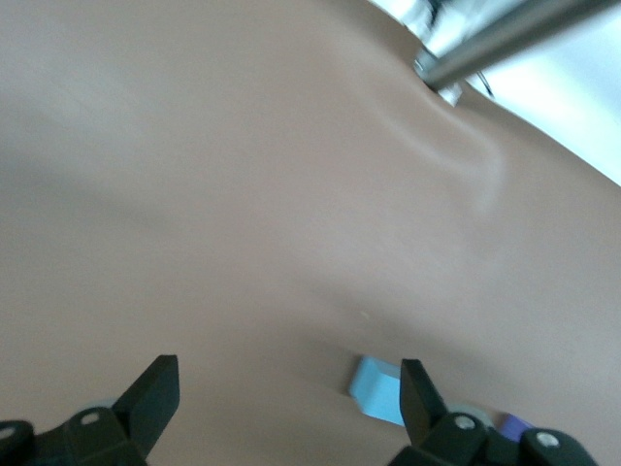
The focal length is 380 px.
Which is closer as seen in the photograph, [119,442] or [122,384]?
[119,442]

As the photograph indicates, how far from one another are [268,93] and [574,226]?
51.4cm

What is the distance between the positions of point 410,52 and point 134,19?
1.146 ft

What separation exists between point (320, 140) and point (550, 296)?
1.452ft

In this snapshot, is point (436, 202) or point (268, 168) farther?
point (436, 202)

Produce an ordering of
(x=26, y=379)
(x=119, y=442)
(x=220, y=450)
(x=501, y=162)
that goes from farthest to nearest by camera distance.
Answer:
(x=501, y=162)
(x=220, y=450)
(x=26, y=379)
(x=119, y=442)

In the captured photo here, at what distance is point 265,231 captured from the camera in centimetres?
49.2

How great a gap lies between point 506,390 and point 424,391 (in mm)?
576

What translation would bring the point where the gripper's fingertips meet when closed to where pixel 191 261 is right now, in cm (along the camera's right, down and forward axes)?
(-14.4, -3.1, 31.1)

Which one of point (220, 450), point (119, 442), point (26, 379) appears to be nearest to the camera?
point (119, 442)

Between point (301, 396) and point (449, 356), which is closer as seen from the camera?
point (301, 396)

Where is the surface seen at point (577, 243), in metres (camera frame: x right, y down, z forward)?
(0.423, 0.010, 0.597)

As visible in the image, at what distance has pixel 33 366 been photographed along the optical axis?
0.447 meters

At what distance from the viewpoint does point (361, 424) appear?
1.788 feet

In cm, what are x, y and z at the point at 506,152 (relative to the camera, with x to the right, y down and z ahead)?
(28.7, -12.5, 55.3)

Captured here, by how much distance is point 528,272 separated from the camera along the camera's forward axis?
0.582m

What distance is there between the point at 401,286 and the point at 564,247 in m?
0.283

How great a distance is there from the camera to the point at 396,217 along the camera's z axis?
52.7cm

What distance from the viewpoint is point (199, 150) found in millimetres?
465

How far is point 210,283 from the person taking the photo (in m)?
0.483

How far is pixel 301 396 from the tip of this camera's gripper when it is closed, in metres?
0.392

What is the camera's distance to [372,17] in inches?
19.45

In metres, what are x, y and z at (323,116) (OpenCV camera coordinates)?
(0.013, -0.158, 0.493)

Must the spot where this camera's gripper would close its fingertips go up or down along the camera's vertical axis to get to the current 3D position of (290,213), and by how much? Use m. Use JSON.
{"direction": "up", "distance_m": 0.094}

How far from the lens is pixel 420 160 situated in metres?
0.527

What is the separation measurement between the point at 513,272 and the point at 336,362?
306 millimetres

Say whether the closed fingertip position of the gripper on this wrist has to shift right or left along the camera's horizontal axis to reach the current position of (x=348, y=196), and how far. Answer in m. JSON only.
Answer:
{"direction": "right", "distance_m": 0.058}
